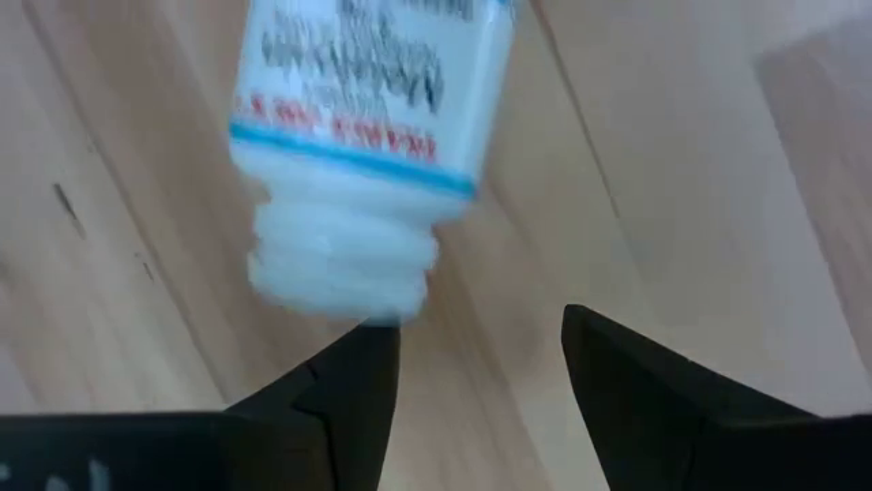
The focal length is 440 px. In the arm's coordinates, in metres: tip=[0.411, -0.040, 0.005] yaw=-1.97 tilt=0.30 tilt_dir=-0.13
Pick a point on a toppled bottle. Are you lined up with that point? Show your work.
Toppled bottle: pixel (369, 124)
Spot straight below the gripper: (481, 319)
Offset right in the image: about -0.019 m
Offset up in the image: about 0.043 m
Image right, in the arm's axes = (cos(yaw), sin(yaw)) = (cos(-1.97), sin(-1.97)) = (-0.389, -0.921)
Image up, in the arm's axes = (-sin(yaw), cos(yaw)) = (0.921, -0.389)
Move = offset right * image right + offset up * image up = -0.019 * (-0.389, -0.921) + 0.043 * (0.921, -0.389) = (0.047, 0.001) m
New position = tip + move = (0.411, -0.040) + (0.047, 0.001) = (0.458, -0.039) m
Length of the move = sqrt(0.047^2 + 0.001^2) = 0.047 m
Lined up (within 0.02 m)? 0.047 >= 0.02, so no
